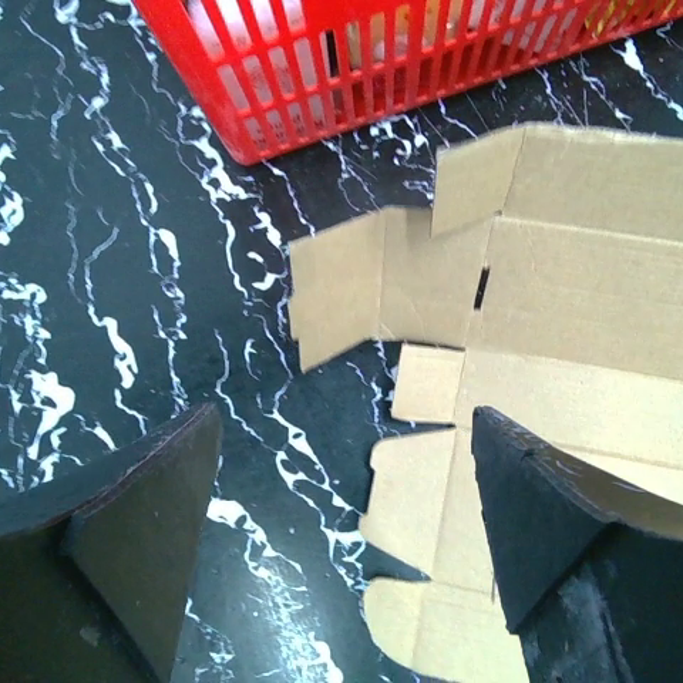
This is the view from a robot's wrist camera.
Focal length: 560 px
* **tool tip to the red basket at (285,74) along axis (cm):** 24
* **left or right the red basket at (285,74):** left
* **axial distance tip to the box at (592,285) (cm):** 12
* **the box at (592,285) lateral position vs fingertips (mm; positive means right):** 120
